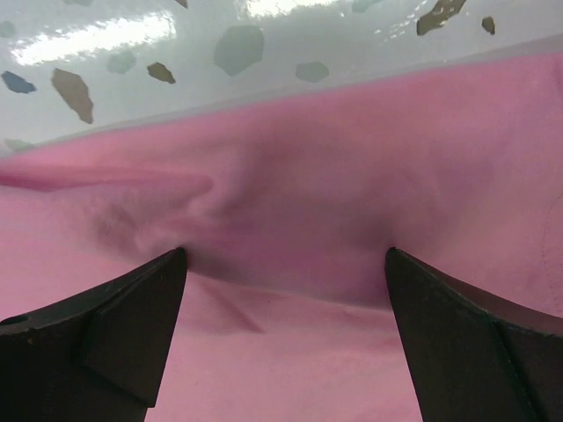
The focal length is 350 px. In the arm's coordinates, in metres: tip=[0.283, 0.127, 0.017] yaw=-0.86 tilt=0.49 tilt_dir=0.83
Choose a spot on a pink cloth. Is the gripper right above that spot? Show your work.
Pink cloth: at (288, 195)
Going straight down, the gripper lands at: (286, 253)
Error right in the image ≈ 0.001 m
Error up in the image ≈ 0.027 m
Image right, in the arm's axes = (cos(yaw), sin(yaw)) = (cos(-0.86), sin(-0.86)) = (0.652, -0.758)
Image up, in the arm's axes = (-sin(yaw), cos(yaw)) = (0.758, 0.652)
Move = error right * image right + error up * image up = 0.001 * (0.652, -0.758) + 0.027 * (0.758, 0.652) = (0.021, 0.017) m
Goal = tip + move = (0.283, 0.127) + (0.021, 0.017) = (0.304, 0.144) m
Distance to move = sqrt(0.021^2 + 0.017^2) = 0.027 m
Lined up (within 0.02 m)? 0.027 >= 0.02, so no
